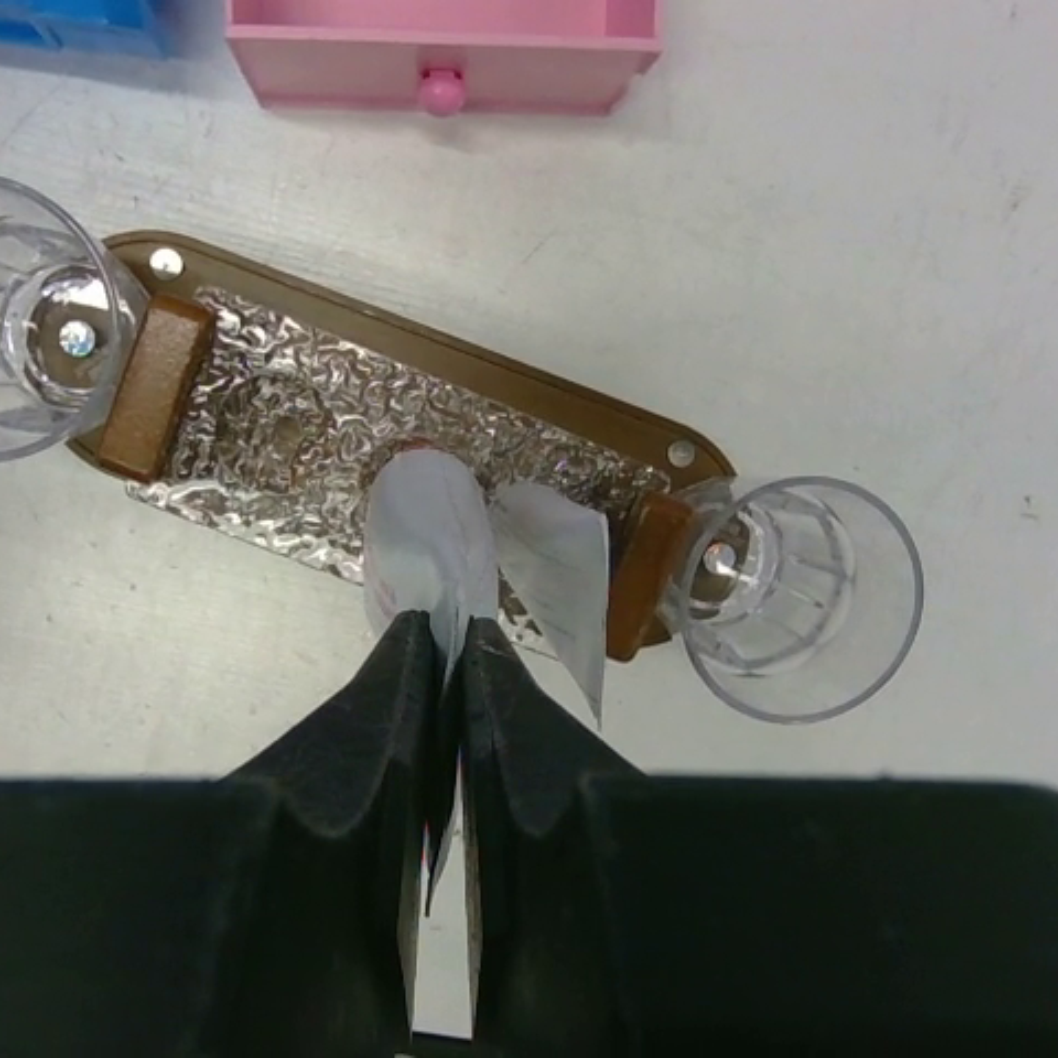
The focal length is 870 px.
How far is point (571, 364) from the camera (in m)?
0.38
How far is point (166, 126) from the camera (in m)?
0.35
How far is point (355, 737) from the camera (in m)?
0.09
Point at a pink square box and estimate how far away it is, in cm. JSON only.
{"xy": [444, 56], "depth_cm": 30.4}
